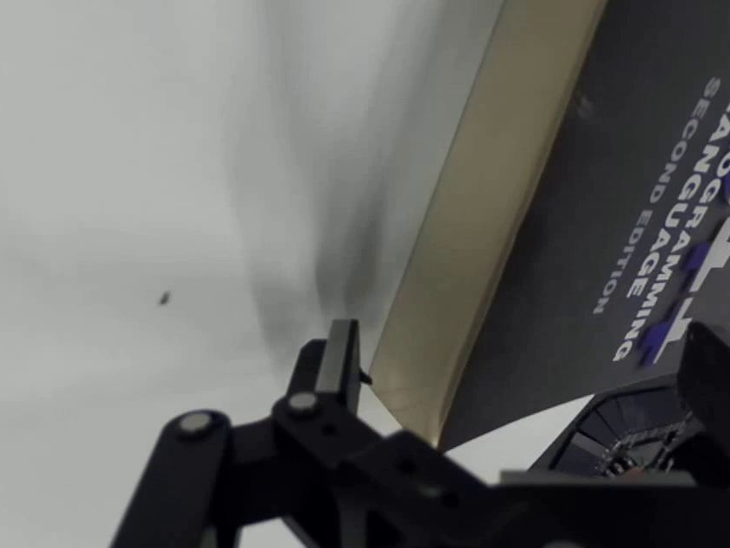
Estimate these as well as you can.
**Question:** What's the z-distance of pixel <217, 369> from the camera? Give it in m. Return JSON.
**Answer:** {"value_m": 0.149}

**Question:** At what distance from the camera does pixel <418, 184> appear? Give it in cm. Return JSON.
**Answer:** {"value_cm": 15.2}

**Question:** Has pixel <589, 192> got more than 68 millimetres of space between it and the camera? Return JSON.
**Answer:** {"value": true}

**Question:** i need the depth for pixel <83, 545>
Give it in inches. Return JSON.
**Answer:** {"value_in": 6.2}

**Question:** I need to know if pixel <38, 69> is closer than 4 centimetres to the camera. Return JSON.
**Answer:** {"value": false}

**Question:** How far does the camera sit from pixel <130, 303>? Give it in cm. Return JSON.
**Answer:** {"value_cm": 12.8}

